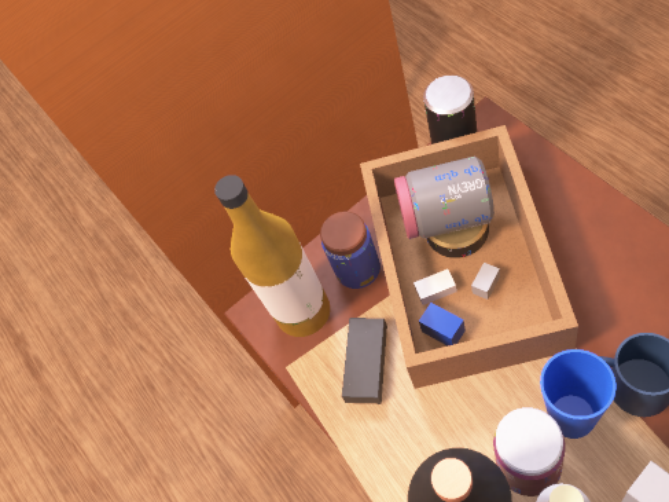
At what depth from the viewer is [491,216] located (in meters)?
0.95

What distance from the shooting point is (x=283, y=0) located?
3.528ft

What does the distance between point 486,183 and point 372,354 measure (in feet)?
0.83

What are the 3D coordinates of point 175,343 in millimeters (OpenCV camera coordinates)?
(-437, 252, 2117)

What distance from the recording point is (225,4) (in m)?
1.02

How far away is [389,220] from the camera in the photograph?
1070 millimetres

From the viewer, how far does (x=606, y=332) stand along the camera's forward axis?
930 mm

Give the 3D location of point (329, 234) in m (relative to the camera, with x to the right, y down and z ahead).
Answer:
(-0.007, -0.021, 0.957)

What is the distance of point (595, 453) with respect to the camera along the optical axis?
865mm

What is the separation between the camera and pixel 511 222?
102.7 cm

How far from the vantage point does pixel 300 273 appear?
35.42 inches

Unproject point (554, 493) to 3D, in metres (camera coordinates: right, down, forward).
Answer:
(0.200, 0.220, 0.698)

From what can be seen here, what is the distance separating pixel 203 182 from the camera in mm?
1206
